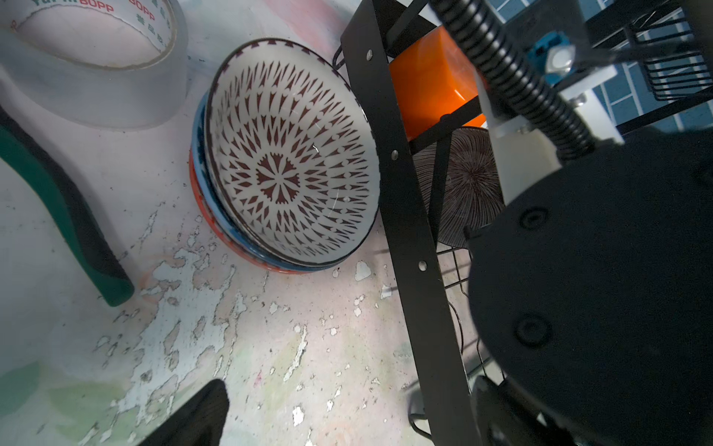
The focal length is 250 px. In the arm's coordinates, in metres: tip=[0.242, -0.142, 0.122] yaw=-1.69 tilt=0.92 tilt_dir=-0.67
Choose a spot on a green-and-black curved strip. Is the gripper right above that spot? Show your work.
Green-and-black curved strip: at (70, 208)
Where the gripper would land: (257, 356)
Offset right in the image: about -0.109 m
Offset up in the image: about 0.078 m
Image right, in the arm's axes = (cos(yaw), sin(yaw)) = (cos(-1.69), sin(-1.69)) = (-0.119, -0.993)
Image up, in the arm's axes = (-sin(yaw), cos(yaw)) = (0.993, -0.119)
Move = offset right * image right + offset up * image up = -0.109 * (-0.119, -0.993) + 0.078 * (0.993, -0.119) = (0.090, 0.099) m
Target = tip + move = (0.242, -0.142) + (0.090, 0.099) = (0.332, -0.043) m
Distance to move = sqrt(0.090^2 + 0.099^2) = 0.134 m
Lined up (within 0.02 m)? 0.134 >= 0.02, so no
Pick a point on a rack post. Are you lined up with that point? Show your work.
Rack post: at (405, 193)
Where the gripper would land: (257, 356)
Offset right in the image: about 0.099 m
Offset up in the image: about 0.122 m
Image right, in the arm's axes = (cos(yaw), sin(yaw)) = (cos(-1.69), sin(-1.69)) = (-0.119, -0.993)
Image up, in the arm's axes = (-sin(yaw), cos(yaw)) = (0.993, -0.119)
Move = offset right * image right + offset up * image up = 0.099 * (-0.119, -0.993) + 0.122 * (0.993, -0.119) = (0.109, -0.113) m
Target = tip + move = (0.242, -0.142) + (0.109, -0.113) = (0.351, -0.255) m
Distance to move = sqrt(0.109^2 + (-0.113)^2) = 0.157 m
Lined up (within 0.02 m)? 0.157 >= 0.02, so no
